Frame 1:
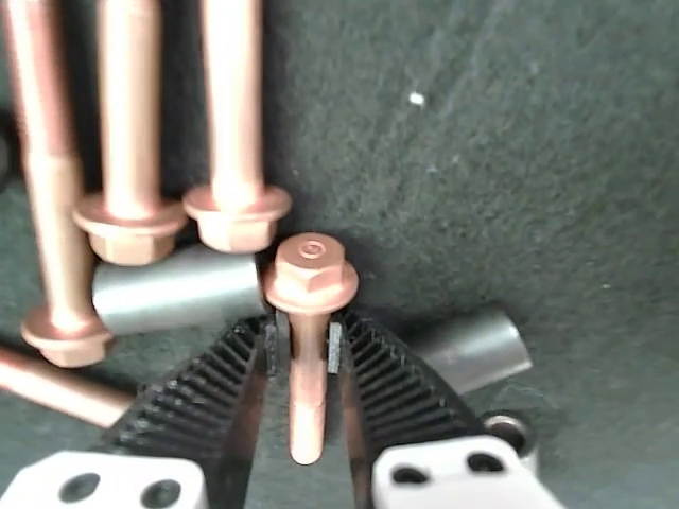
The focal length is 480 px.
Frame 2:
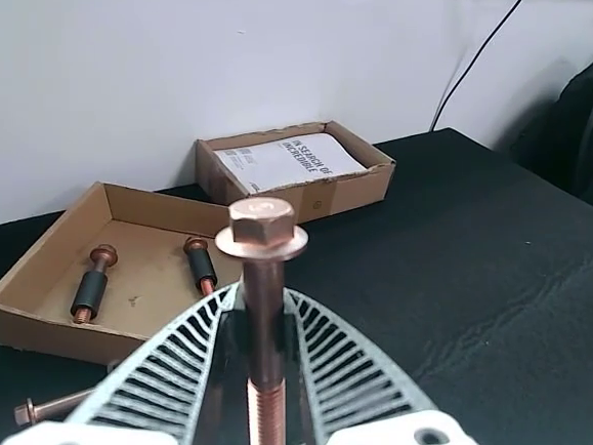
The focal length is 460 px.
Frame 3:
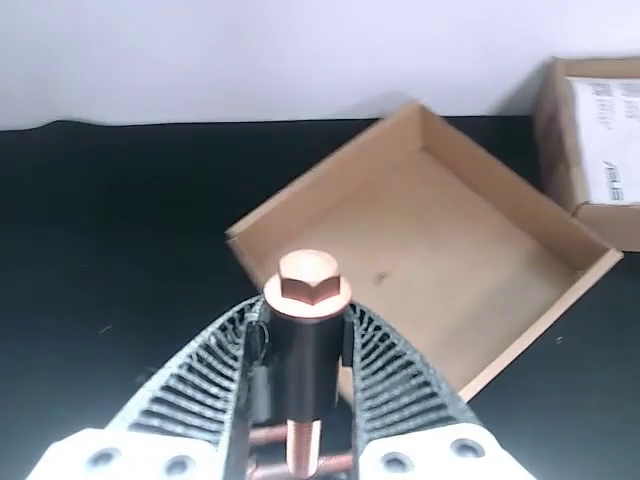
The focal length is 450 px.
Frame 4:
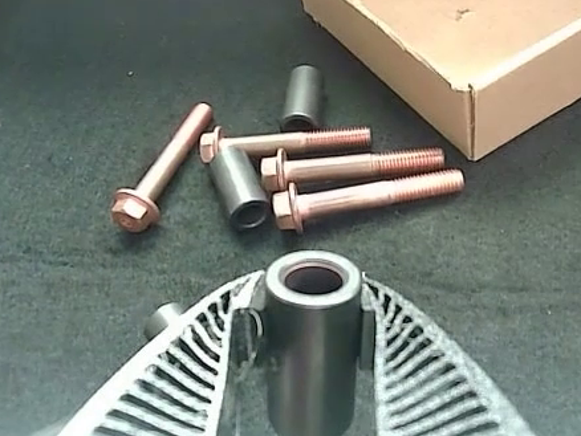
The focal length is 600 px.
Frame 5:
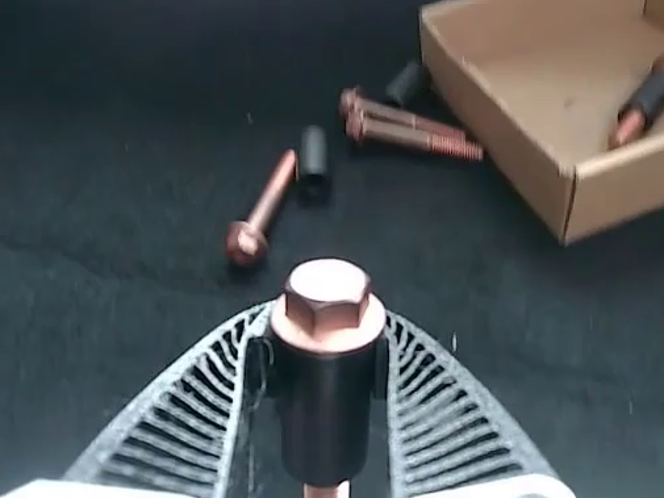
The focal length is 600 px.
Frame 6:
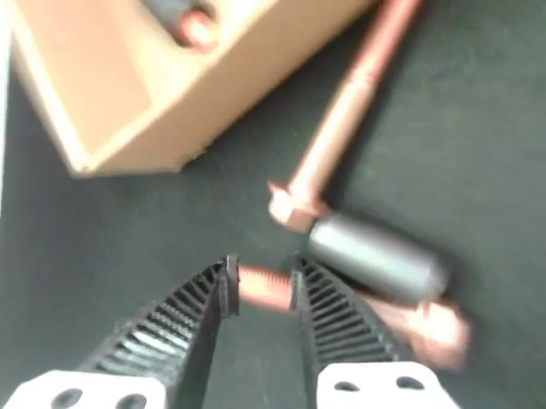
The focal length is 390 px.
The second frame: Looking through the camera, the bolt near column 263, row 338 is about 12cm away.
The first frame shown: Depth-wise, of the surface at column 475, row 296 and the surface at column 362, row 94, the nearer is the surface at column 362, row 94.
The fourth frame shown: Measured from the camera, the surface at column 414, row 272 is 23cm away.
